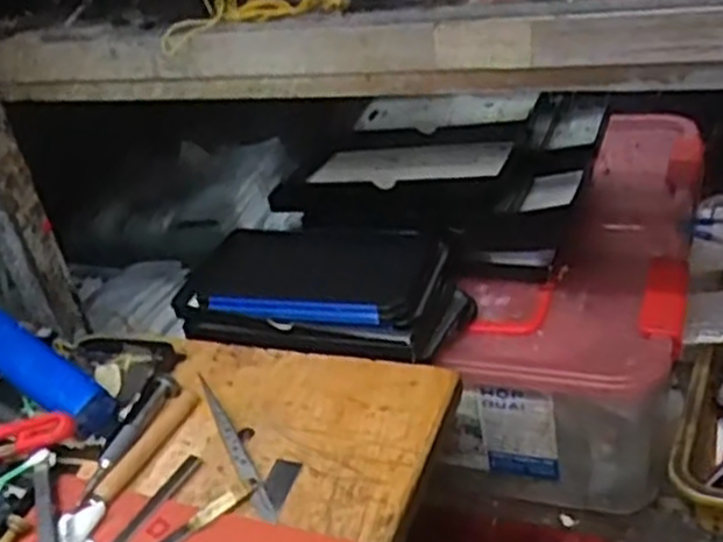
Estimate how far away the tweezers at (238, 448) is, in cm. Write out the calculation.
Edges: (199, 374), (271, 522)
Actual span parallel to the image plane ≈ 10.0 cm
Span in pixels = √((271 − 199)² + (522 − 374)²) = 165 px
Focal length ≈ 860 px
Depth = focal length × actual span / span in pixels = 860 × 10.0 / 165 = 52.1 cm
